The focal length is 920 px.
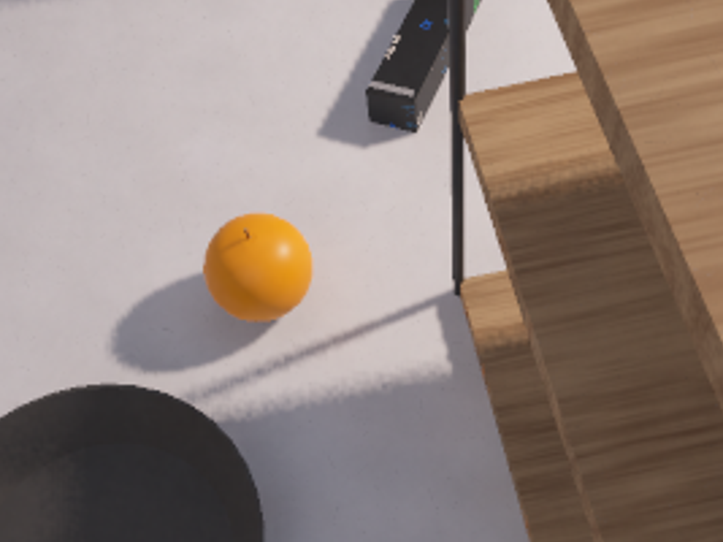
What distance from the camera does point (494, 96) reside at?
525 mm

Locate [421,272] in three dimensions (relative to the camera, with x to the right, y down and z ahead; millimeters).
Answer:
(46, 1, 711)

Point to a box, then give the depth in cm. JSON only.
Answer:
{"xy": [421, 52], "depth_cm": 78.8}

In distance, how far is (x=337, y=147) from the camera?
789mm

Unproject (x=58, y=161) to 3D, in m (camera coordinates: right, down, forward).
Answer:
(-0.266, -0.096, 0.812)

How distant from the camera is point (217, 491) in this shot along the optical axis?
62.0 cm

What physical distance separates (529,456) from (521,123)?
22.4 centimetres

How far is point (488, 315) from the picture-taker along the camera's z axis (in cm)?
66.5

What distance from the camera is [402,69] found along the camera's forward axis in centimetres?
77.9

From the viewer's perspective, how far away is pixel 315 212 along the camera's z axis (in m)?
0.753

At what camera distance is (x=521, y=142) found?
19.86 inches

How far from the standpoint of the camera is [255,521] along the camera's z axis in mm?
570
